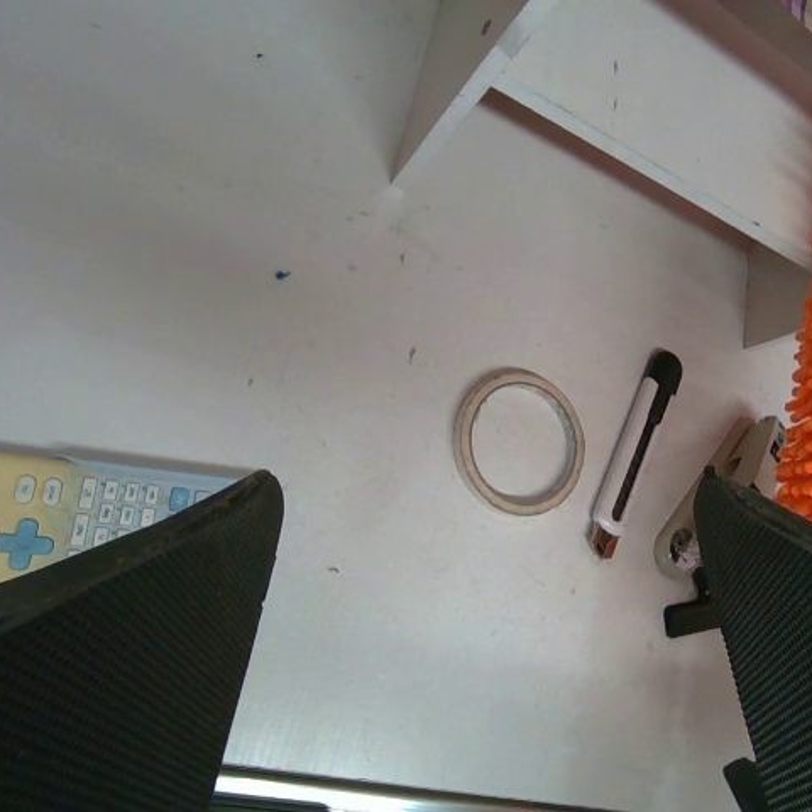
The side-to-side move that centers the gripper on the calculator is 20.2cm to the left.
